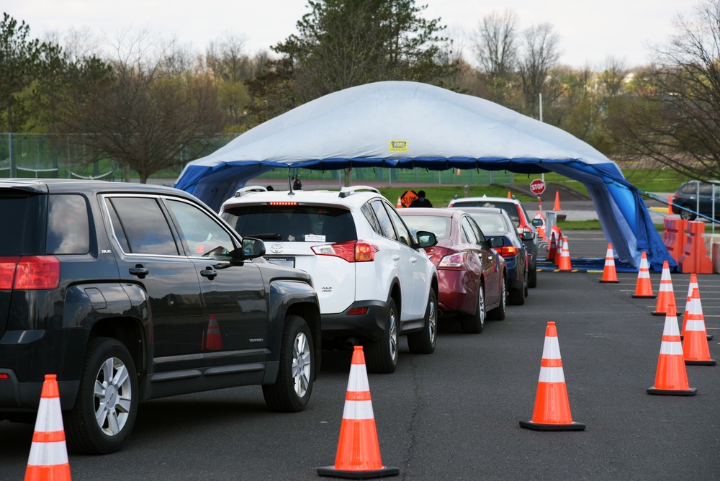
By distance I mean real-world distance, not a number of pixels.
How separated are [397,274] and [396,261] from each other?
5.4 inches

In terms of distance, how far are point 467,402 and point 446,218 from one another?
5.74 m

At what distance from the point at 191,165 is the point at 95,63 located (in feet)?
112

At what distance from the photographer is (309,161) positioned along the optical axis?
79.1 ft

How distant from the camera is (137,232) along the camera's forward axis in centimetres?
676

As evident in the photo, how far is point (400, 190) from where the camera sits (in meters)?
68.6

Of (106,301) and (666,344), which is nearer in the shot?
(106,301)

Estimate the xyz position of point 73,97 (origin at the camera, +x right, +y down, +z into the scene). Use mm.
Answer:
(-13977, -6980, 50344)

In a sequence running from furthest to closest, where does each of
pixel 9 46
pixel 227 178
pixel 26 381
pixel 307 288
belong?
pixel 9 46 → pixel 227 178 → pixel 307 288 → pixel 26 381

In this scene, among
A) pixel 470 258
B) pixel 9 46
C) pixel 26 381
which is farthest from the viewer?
pixel 9 46

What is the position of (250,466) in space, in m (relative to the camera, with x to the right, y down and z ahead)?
(-0.66, 1.35, 6.16)

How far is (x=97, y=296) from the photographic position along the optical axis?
20.1ft

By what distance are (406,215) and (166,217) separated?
7.32 metres

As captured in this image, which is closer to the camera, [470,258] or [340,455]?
[340,455]

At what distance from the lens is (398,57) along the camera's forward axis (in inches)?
2249

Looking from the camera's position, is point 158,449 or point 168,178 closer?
point 158,449

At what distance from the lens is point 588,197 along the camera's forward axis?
71875 mm

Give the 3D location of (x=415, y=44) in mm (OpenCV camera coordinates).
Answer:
(3051, -10866, 57094)

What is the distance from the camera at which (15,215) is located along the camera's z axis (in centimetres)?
608

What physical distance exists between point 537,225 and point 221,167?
25.0ft

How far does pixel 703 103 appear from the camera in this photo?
33.9 metres

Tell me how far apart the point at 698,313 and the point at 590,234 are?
3304 centimetres

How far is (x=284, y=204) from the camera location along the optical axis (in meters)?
9.59
